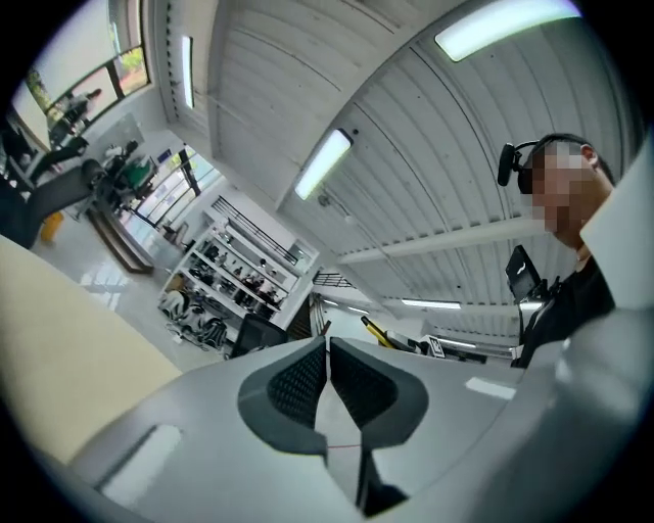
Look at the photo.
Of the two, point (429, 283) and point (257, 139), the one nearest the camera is point (257, 139).
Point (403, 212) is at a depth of 1.88 meters.
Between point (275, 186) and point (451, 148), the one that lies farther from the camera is point (275, 186).
